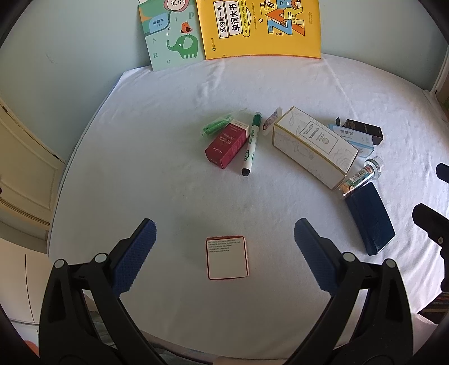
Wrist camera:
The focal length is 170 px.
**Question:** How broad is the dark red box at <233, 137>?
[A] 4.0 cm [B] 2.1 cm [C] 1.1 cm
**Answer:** [A]

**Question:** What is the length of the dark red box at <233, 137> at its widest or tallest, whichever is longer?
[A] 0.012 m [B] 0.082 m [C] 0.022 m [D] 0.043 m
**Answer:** [B]

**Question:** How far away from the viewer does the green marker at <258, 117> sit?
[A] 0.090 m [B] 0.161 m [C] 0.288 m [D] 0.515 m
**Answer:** [C]

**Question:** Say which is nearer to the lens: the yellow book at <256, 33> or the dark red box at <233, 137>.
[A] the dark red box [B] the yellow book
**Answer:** [A]

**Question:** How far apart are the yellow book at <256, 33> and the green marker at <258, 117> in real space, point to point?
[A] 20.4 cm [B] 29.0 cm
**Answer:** [B]

